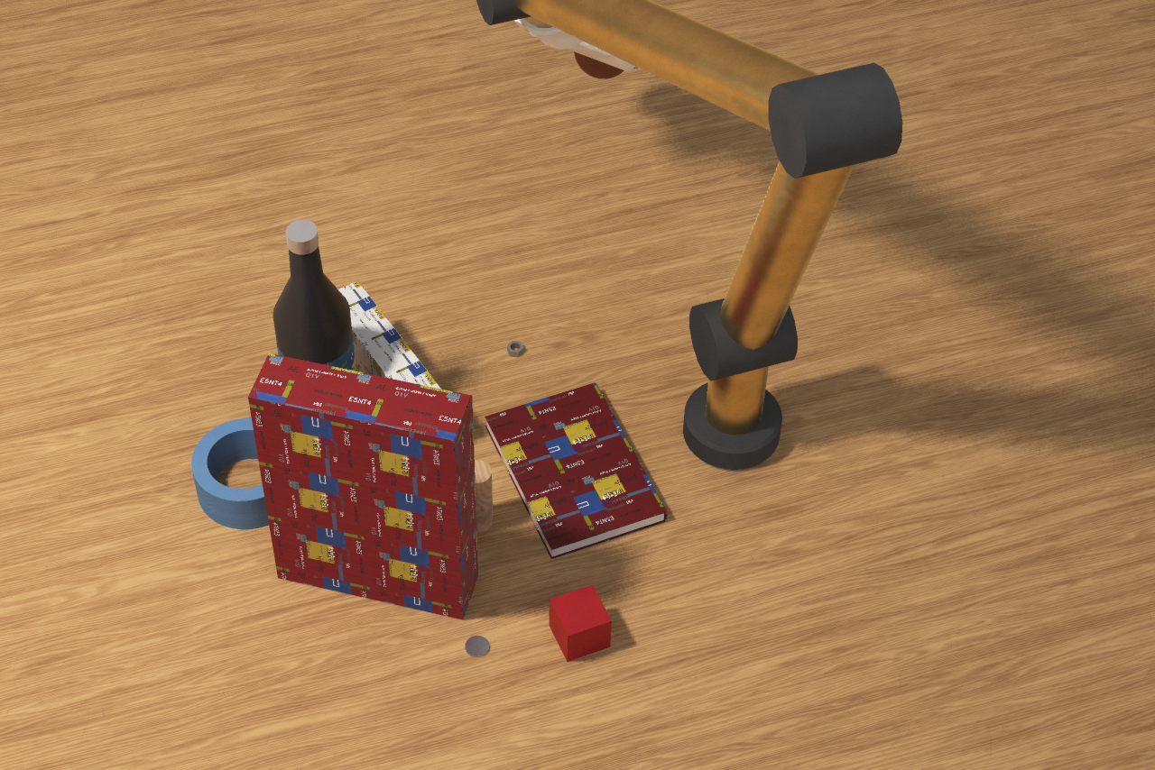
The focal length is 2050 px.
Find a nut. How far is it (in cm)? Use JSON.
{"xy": [515, 352], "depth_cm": 223.2}
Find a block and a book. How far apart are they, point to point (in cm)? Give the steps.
Block: pixel (579, 623), depth ~ 196.1 cm
Book: pixel (575, 470), depth ~ 211.8 cm
Difference across the image ~ 14.0 cm
Depth difference = 211.8 - 196.1 = 15.7 cm
Straight-line distance = sqrt(difference across the image**2 + depth difference**2) = sqrt(14.0**2 + 15.7**2) = 21.0 cm
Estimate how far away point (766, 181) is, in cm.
242.3
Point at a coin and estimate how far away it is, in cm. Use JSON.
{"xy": [477, 646], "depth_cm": 199.4}
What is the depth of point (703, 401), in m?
2.156
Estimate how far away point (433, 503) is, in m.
1.879
